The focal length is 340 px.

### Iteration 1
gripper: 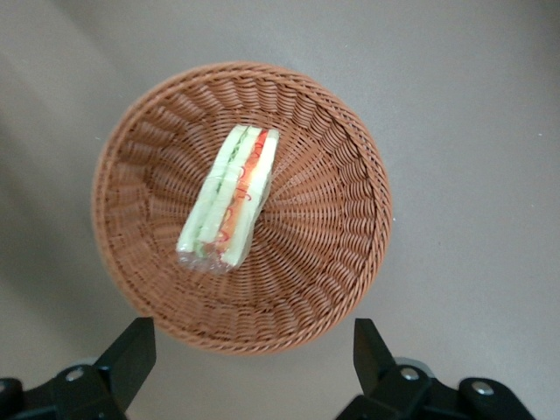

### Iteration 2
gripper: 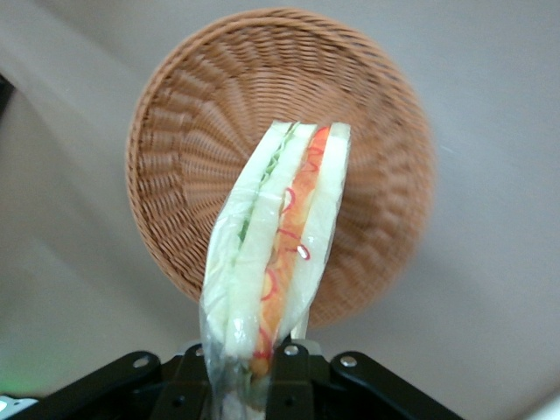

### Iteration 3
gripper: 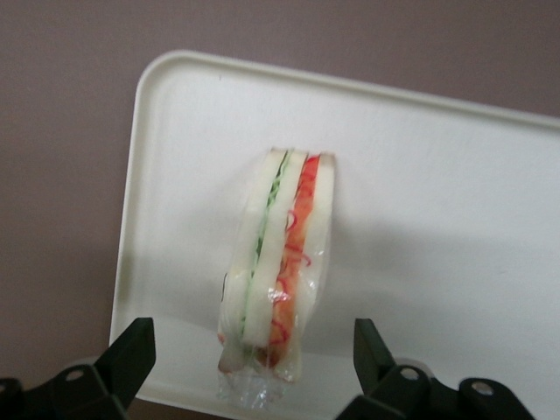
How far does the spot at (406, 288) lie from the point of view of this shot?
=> The camera is 25.2 centimetres from the spot at (406, 288).
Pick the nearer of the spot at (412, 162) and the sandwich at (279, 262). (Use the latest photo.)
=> I'd say the sandwich at (279, 262).
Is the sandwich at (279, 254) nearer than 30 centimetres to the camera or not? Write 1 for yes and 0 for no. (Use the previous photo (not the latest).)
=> 1
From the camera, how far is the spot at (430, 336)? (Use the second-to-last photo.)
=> Close to 35.5 centimetres.
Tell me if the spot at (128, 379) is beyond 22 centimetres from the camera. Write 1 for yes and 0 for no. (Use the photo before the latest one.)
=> 0
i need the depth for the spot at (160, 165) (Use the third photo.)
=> Maybe 25.0 centimetres.
